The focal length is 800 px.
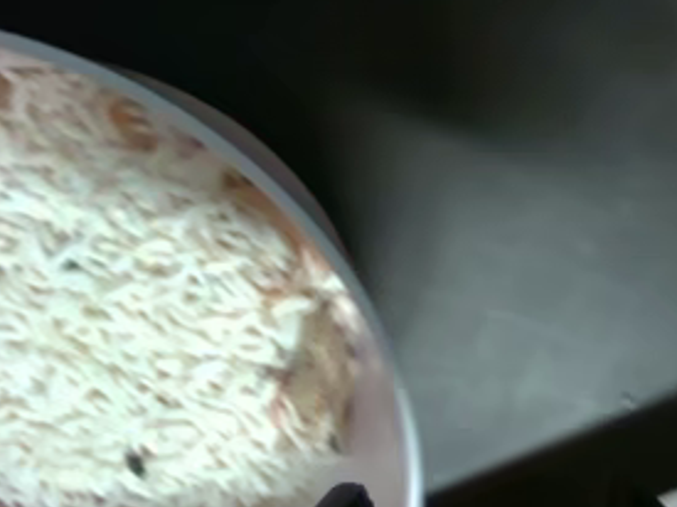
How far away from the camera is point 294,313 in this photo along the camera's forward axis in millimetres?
136

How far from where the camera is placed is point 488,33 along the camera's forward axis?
13.0 cm

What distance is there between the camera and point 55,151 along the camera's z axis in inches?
5.18

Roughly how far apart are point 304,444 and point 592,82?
0.081 m

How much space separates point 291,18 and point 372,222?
37mm

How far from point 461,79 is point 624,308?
0.174 ft

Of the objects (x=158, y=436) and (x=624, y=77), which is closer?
(x=624, y=77)

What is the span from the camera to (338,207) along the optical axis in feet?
0.469

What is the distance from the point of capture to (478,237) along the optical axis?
143 mm

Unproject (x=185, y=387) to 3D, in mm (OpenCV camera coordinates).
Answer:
(-26, 23, 146)

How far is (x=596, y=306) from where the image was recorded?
5.71 inches

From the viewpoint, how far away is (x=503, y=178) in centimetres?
13.8

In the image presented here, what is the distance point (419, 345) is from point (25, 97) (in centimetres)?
7.7

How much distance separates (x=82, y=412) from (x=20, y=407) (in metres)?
0.010

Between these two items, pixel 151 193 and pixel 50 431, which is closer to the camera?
pixel 151 193

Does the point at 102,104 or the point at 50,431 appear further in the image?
the point at 50,431

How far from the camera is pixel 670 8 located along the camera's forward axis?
0.125 metres

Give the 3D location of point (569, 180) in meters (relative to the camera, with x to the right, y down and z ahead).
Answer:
(0.041, -0.013, 0.137)

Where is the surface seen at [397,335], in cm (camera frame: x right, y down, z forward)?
(1.2, 1.5, 15.1)

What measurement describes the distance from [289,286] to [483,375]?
0.044 metres

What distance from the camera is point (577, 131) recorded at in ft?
0.439
